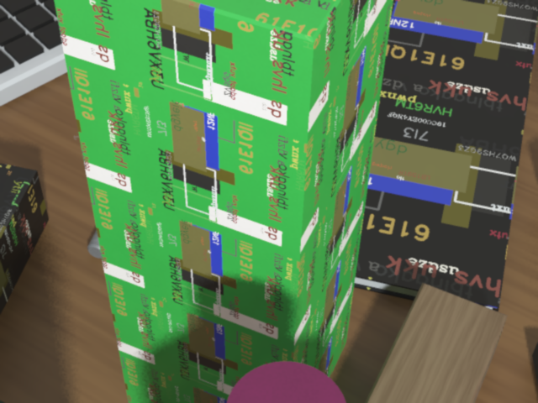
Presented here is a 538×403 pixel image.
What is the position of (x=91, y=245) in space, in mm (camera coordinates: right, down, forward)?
(-85, 21, 471)

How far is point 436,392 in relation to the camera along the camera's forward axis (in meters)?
0.395

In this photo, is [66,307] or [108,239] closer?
[108,239]

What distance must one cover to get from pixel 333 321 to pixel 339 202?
8.3 cm

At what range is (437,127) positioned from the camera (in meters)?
0.527

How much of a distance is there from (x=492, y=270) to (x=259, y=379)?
24.4 centimetres

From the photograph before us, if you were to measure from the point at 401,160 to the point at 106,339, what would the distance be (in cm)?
17.6

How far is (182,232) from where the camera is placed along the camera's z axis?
1.030ft

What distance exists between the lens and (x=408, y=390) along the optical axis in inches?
15.57

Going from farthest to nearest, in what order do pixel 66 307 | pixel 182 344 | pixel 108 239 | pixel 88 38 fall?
pixel 66 307
pixel 182 344
pixel 108 239
pixel 88 38

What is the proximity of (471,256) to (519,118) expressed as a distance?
0.101 m

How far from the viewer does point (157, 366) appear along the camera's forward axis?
1.273ft

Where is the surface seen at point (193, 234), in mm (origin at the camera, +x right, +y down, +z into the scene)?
(-24, 10, 312)

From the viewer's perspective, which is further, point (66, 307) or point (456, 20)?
point (456, 20)

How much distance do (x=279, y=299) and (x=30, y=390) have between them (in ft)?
0.535

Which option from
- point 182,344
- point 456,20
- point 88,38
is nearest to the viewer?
point 88,38

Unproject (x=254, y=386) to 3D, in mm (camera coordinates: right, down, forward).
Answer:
(-4, 46, 245)

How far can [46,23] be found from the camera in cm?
56.8

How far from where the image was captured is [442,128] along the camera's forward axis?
52.6 centimetres

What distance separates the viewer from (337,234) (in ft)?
1.122

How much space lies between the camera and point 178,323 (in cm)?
35.7

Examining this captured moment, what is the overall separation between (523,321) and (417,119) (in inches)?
5.07

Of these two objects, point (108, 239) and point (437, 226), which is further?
point (437, 226)
